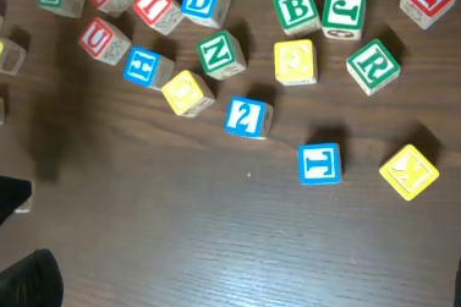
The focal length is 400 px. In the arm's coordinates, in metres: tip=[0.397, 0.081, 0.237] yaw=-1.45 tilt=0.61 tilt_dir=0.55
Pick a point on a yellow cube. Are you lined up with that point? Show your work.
Yellow cube: at (410, 171)
Going straight down, the gripper lands at: (330, 203)
Offset right in the image ≈ 0.060 m
Offset up in the image ≈ 0.026 m
Image right, in the arm's axes = (cos(yaw), sin(yaw)) = (cos(-1.45), sin(-1.45)) = (0.121, -0.993)
Image up, in the arm's axes = (-sin(yaw), cos(yaw)) = (0.993, 0.121)
Move = offset right · image right + offset up · image up = 0.060 · (0.121, -0.993) + 0.026 · (0.993, 0.121) = (0.033, -0.056) m
New position = tip + move = (0.397, 0.081) + (0.033, -0.056) = (0.430, 0.025) m
Distance to move = √(0.033² + (-0.056)²) = 0.065 m
Lined up (within 0.02 m)? 0.065 ≥ 0.02, so no
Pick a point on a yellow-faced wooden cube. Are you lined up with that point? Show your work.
Yellow-faced wooden cube: at (295, 53)
Going straight down, the gripper lands at: (330, 203)
Offset right in the image ≈ -0.023 m
Offset up in the image ≈ 0.120 m
Image right, in the arm's axes = (cos(yaw), sin(yaw)) = (cos(-1.45), sin(-1.45)) = (0.121, -0.993)
Image up, in the arm's axes = (-sin(yaw), cos(yaw)) = (0.993, 0.121)
Move = offset right · image right + offset up · image up = -0.023 · (0.121, -0.993) + 0.120 · (0.993, 0.121) = (0.116, 0.037) m
New position = tip + move = (0.397, 0.081) + (0.116, 0.037) = (0.513, 0.118) m
Distance to move = √(0.116² + 0.037²) = 0.122 m
Lined up (within 0.02 m)? 0.122 ≥ 0.02, so no
